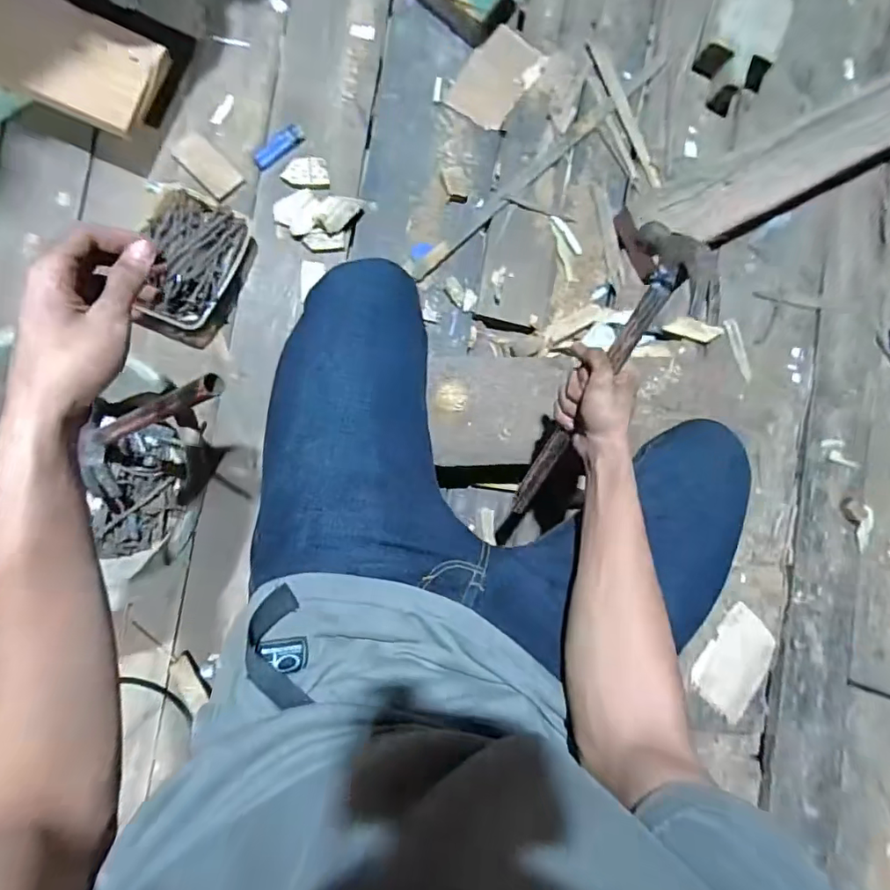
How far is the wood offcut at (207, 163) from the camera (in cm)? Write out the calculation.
Edge pixels: (180, 138), (234, 192)
Actual span across the view ≈ 10.5 cm
Span in the image = √((234 − 180)² + (192 − 138)²) = 76 px
Focal length ≈ 520 px
Distance from the camera = focal length × actual span ÷ span in the image = 520 × 10.5 ÷ 76 = 71.8 cm
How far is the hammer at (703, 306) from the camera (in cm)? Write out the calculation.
Edge pixels: (630, 215), (523, 514)
Actual span across the view ≈ 31.1 cm
Span in the image = √((630 − 523)² + (514 − 215)²) = 318 px
Distance from the camera = focal length × actual span ÷ span in the image = 520 × 31.1 ÷ 318 = 50.9 cm
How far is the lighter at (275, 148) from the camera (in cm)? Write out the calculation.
Edge pixels: (254, 163), (300, 128)
Actual span across the view ≈ 8.2 cm
Span in the image = √((300 − 254)² + (163 − 128)²) = 58 px
Distance from the camera = focal length × actual span ÷ span in the image = 520 × 8.2 ÷ 58 = 73.5 cm
